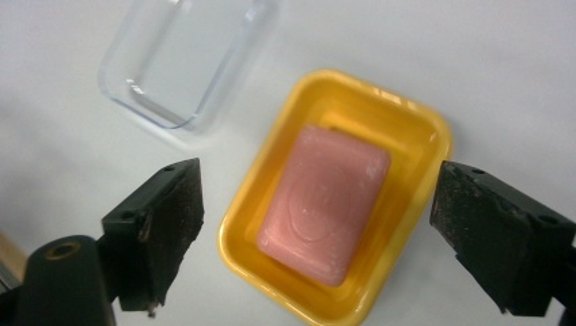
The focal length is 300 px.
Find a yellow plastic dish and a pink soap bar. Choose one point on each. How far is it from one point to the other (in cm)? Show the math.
Yellow plastic dish: at (334, 102), depth ≈ 18.5 cm
Pink soap bar: at (337, 166), depth ≈ 15.4 cm
Gap across the image ≈ 4.0 cm
Depth gap = 18.5 - 15.4 = 3.1 cm
Distance = √(gap across the image² + depth gap²) = √(4.0² + 3.1²) = 5.1 cm
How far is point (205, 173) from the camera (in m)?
0.221
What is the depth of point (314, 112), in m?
0.186
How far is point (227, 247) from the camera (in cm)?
17.1
